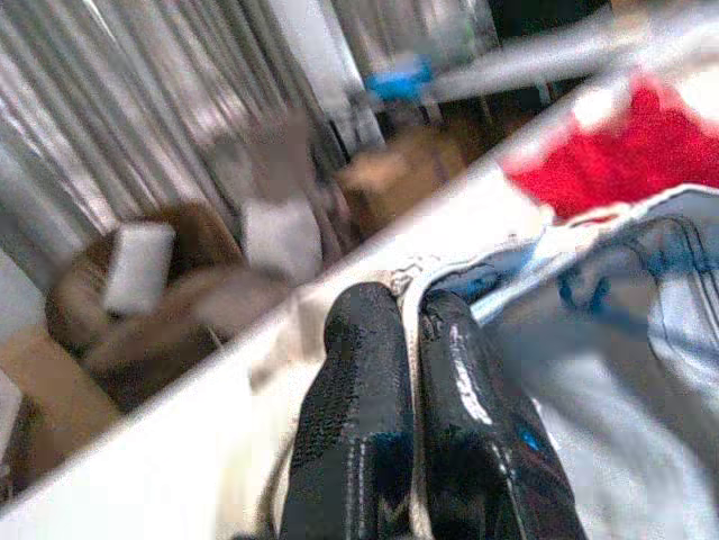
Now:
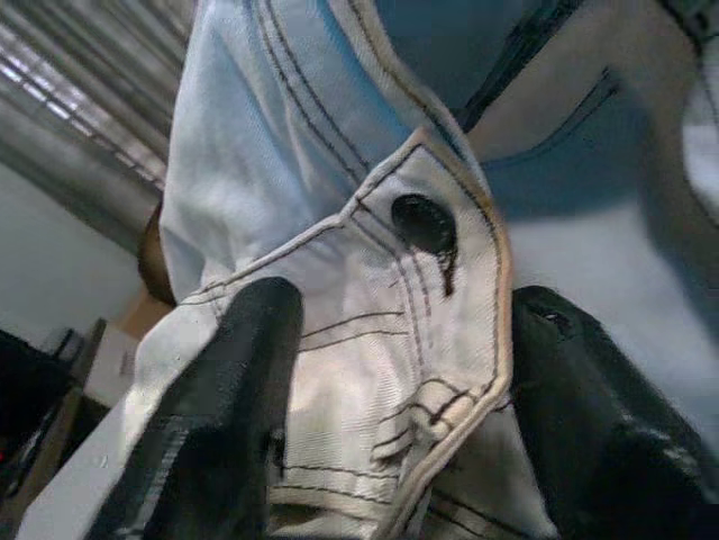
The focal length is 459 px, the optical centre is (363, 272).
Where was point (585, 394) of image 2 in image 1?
on the gripper
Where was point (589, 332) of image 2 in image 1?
on the gripper
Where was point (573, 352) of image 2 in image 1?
on the gripper
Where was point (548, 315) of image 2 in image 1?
on the gripper
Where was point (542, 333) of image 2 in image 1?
on the gripper
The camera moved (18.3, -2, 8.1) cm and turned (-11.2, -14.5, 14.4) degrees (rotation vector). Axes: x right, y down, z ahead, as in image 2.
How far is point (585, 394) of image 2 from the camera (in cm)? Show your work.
In image 1: it moves with the camera, so can't triangulate
Estimated depth ≈ 6.6 cm
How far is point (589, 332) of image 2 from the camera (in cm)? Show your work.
In image 1: it moves with the camera, so can't triangulate
Estimated depth ≈ 7.3 cm
